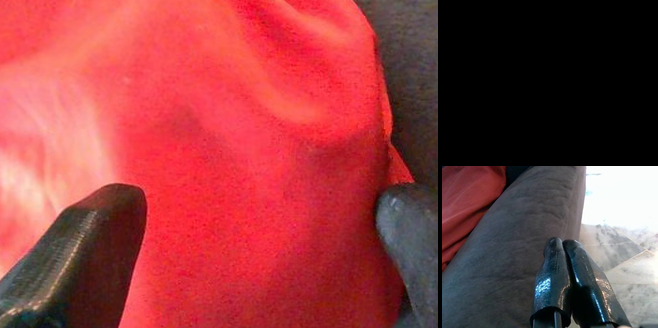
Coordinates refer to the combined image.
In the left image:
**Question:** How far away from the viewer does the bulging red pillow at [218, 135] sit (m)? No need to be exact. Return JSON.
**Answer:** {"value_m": 0.11}

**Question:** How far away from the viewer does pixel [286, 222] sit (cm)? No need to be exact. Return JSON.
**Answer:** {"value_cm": 10}

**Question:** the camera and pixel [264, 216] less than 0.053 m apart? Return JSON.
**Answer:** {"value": false}

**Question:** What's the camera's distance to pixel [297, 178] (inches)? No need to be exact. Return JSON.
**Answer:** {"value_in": 4}

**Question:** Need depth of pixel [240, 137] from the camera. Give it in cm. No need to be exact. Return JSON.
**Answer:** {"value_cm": 11}

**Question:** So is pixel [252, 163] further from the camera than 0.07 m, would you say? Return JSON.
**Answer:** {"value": true}

